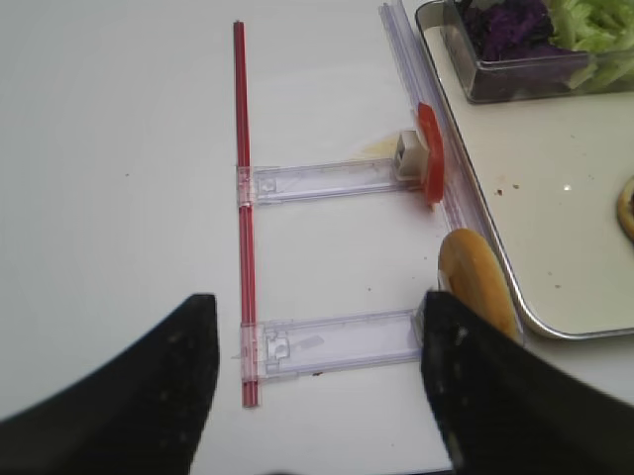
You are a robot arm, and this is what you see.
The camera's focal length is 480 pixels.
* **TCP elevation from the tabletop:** 21.3 centimeters
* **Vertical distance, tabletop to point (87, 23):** 0.0 centimeters
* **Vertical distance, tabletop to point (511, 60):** 4.1 centimeters
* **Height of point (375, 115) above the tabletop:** 0.0 centimeters
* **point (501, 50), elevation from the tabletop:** 3.2 centimeters
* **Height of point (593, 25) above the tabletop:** 3.3 centimeters
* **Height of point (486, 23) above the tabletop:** 2.7 centimeters
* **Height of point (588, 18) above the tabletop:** 3.5 centimeters
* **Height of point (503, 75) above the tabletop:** 3.1 centimeters
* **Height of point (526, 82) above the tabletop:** 2.0 centimeters
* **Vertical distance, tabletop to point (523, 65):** 3.8 centimeters
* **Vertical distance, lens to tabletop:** 33.0 centimeters
